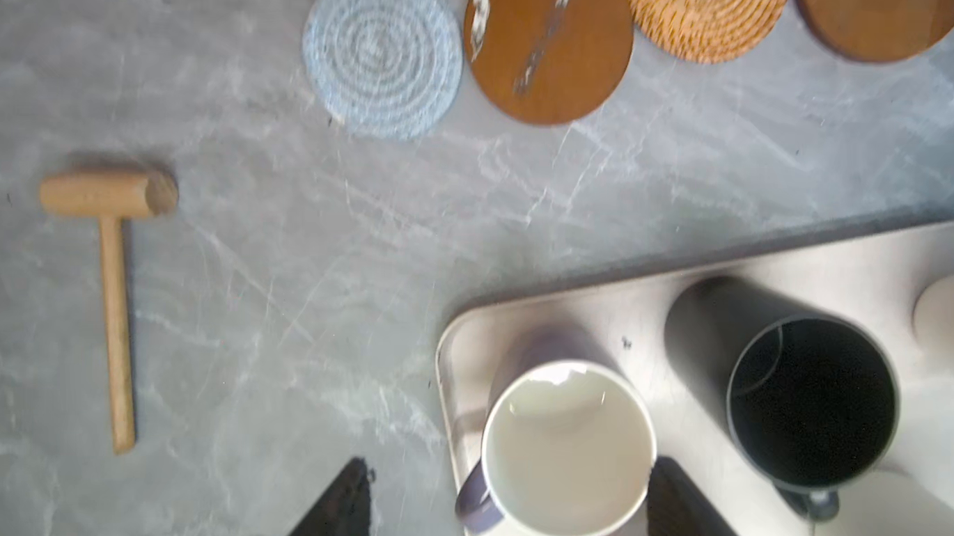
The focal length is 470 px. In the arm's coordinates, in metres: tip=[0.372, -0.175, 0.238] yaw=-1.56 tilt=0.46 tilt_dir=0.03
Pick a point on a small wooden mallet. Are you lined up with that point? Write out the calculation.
Small wooden mallet: at (112, 197)
Going straight down, the gripper lands at: (517, 297)
Gap right in the image ≈ -0.256 m
Gap up in the image ≈ 0.062 m
Image right, in the arm's axes = (cos(yaw), sin(yaw)) = (cos(-1.56), sin(-1.56)) = (0.011, -1.000)
Image up, in the arm's axes = (-sin(yaw), cos(yaw)) = (1.000, 0.011)
Move = gap right × image right + gap up × image up = -0.256 × (0.011, -1.000) + 0.062 × (1.000, 0.011) = (0.059, 0.257) m
New position = tip + move = (0.372, -0.175) + (0.059, 0.257) = (0.431, 0.082) m
Length of the move = √(0.059² + 0.257²) = 0.264 m
Lined up (within 0.02 m)? 0.264 ≥ 0.02, so no
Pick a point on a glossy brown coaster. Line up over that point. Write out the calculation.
Glossy brown coaster: at (549, 31)
Going straight down, the gripper lands at: (517, 297)
Gap right in the image ≈ 0.021 m
Gap up in the image ≈ 0.161 m
Image right, in the arm's axes = (cos(yaw), sin(yaw)) = (cos(-1.56), sin(-1.56)) = (0.011, -1.000)
Image up, in the arm's axes = (-sin(yaw), cos(yaw)) = (1.000, 0.011)
Move = gap right × image right + gap up × image up = 0.021 × (0.011, -1.000) + 0.161 × (1.000, 0.011) = (0.161, -0.019) m
New position = tip + move = (0.372, -0.175) + (0.161, -0.019) = (0.533, -0.194) m
Length of the move = √(0.161² + (-0.019)²) = 0.162 m
Lined up to begin with (within 0.02 m)? 0.162 ≥ 0.02, so no
